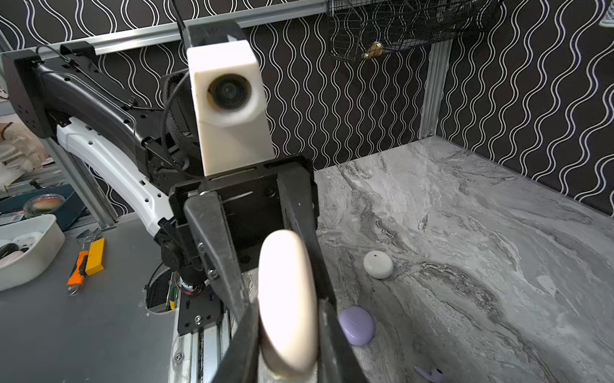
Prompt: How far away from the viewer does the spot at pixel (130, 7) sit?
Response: 43.6 cm

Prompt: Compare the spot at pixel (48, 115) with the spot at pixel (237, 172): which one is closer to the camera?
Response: The spot at pixel (237, 172)

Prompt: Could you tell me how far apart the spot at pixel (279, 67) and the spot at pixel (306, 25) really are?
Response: 11.2 cm

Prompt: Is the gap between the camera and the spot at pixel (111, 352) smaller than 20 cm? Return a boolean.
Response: False

